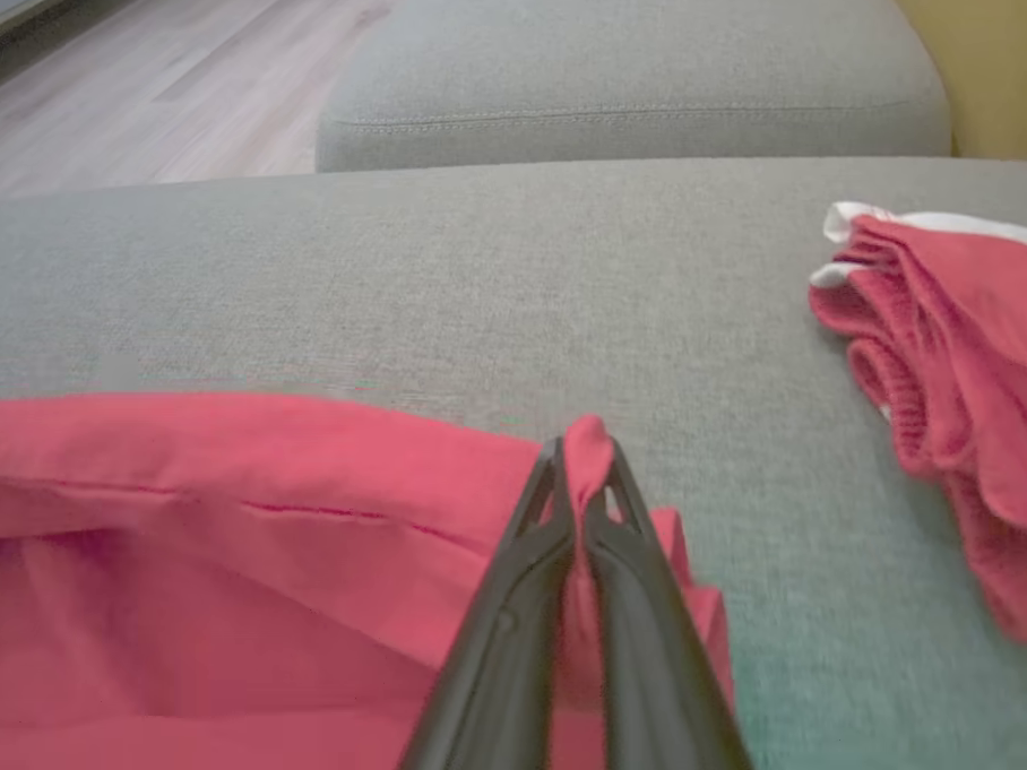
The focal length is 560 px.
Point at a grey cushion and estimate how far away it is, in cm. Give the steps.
Pixel: (544, 55)
Edges: (349, 64), (922, 49)
Apparent size = sqrt((922 - 349)**2 + (64 - 49)**2) = 573 px
Real size ~ 49.7 cm
Distance from the camera = focal length * real size / apparent size = 560 * 49.7 / 573 = 48.6 cm
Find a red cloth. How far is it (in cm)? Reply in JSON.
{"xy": [167, 570], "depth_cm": 14.8}
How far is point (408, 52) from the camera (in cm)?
48.9
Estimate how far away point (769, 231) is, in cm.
25.4
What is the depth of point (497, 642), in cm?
6.1
